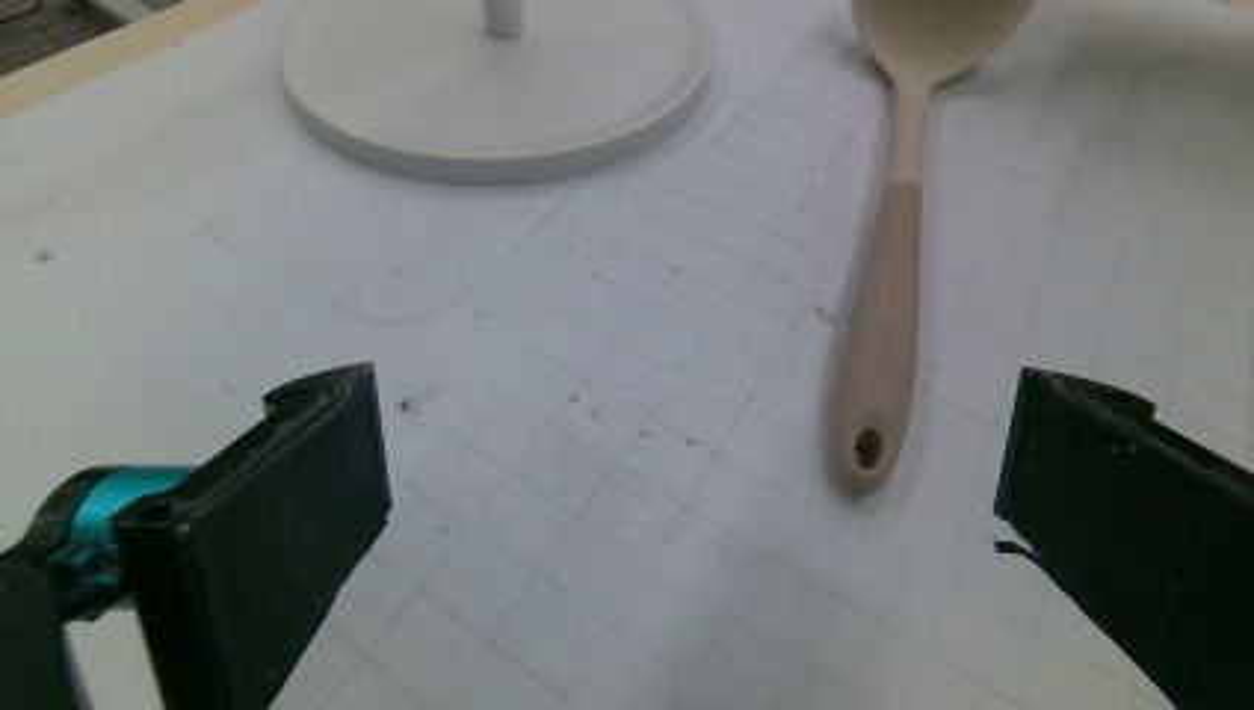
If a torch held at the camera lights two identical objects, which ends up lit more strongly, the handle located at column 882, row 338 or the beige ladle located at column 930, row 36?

the handle

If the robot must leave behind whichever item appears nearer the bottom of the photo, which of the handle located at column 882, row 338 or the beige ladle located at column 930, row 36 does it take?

the beige ladle

